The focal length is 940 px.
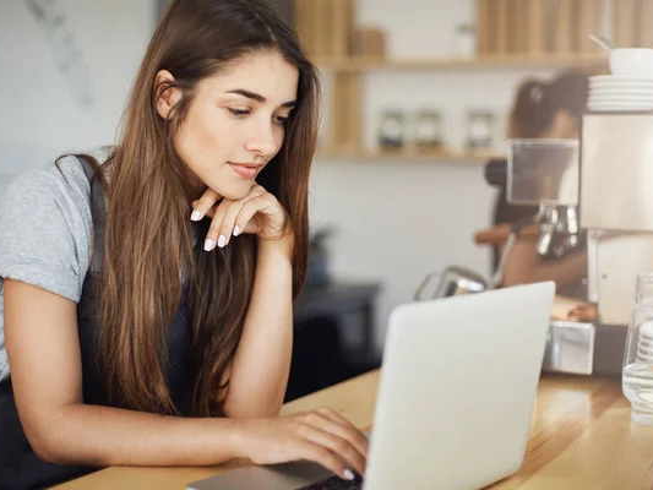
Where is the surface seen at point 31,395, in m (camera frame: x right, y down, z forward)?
(-0.39, 0.20, 1.23)

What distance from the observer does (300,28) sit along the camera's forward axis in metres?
4.23

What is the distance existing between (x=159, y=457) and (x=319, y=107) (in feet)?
2.18

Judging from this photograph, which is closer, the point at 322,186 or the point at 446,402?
the point at 446,402

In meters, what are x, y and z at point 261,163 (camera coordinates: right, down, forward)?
(-0.10, -0.12, 1.44)

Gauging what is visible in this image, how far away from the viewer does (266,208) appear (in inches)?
58.7

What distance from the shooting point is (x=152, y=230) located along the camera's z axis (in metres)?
1.38

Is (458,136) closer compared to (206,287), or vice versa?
(206,287)

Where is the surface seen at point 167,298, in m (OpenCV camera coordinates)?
(-0.24, 0.08, 1.40)

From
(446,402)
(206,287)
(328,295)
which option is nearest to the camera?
(446,402)

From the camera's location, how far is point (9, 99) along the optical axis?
299cm

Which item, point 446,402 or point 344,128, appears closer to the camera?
point 446,402

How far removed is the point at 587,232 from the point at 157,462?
0.89 meters

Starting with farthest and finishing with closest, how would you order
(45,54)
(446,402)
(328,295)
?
(328,295), (45,54), (446,402)

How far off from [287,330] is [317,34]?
9.36ft

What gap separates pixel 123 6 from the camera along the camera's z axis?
3446 millimetres

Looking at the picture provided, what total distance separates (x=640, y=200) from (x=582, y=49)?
230 cm

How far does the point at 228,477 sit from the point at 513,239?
1.03 metres

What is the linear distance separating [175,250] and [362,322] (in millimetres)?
2675

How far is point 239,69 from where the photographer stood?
1369 millimetres

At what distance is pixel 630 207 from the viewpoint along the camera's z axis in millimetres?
1528

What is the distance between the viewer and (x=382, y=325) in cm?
425

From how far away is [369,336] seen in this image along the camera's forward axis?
408 centimetres
